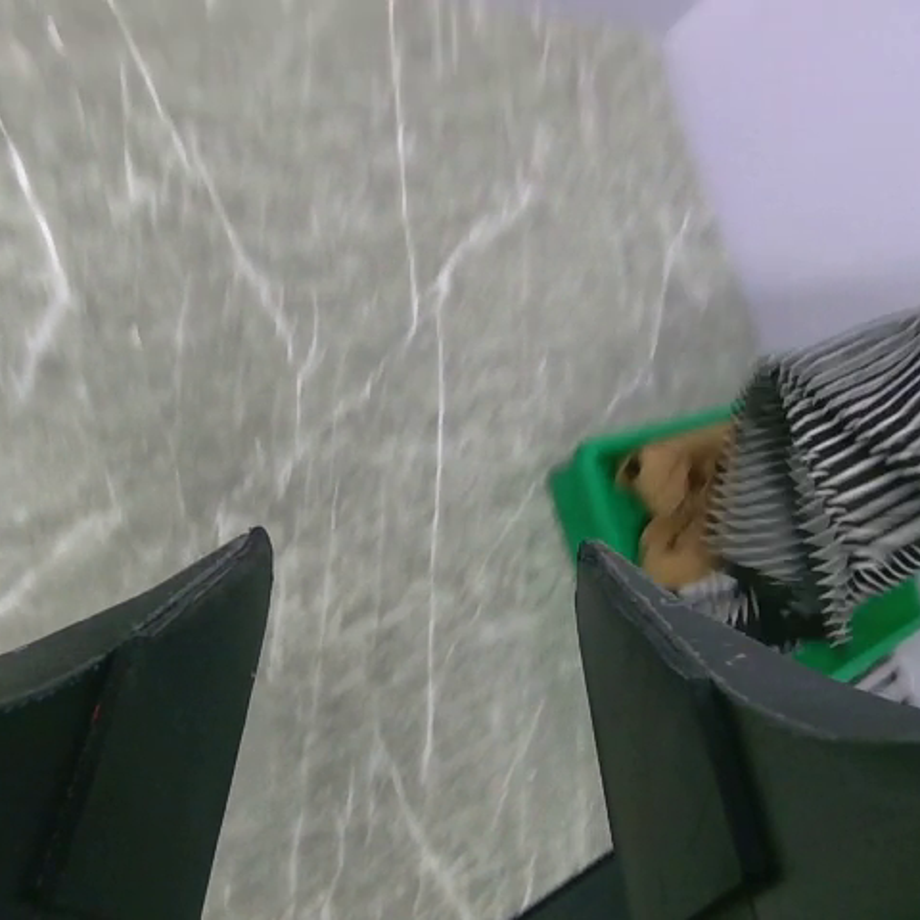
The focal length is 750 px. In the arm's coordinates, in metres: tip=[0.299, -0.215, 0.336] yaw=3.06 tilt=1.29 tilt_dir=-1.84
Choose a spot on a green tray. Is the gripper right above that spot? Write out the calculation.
Green tray: at (597, 508)
Going straight down, the gripper lands at: (128, 668)
Error right in the image ≈ 0.275 m
Error up in the image ≈ 0.119 m
Image right, in the arm's axes = (cos(yaw), sin(yaw)) = (cos(3.06), sin(3.06)) = (-0.997, 0.082)
Image up, in the arm's axes = (-sin(yaw), cos(yaw)) = (-0.082, -0.997)
Move = error right · image right + error up · image up = 0.275 · (-0.997, 0.082) + 0.119 · (-0.082, -0.997) = (-0.284, -0.096) m
Target = tip + move = (0.299, -0.215) + (-0.284, -0.096) = (0.015, -0.311) m
Distance to move = √((-0.284)² + (-0.096)²) = 0.300 m
Lined up (within 0.02 m)? 0.300 ≥ 0.02, so no
